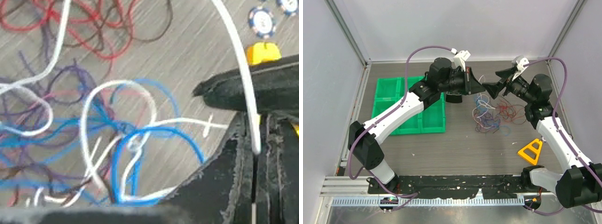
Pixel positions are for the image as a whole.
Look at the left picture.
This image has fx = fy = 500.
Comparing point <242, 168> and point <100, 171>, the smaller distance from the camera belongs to point <242, 168>.
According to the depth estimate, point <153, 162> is 47.7 cm from the camera.
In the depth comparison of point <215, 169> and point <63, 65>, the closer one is point <215, 169>.
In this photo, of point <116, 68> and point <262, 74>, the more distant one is point <116, 68>.
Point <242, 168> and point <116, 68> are 38.5 cm apart.
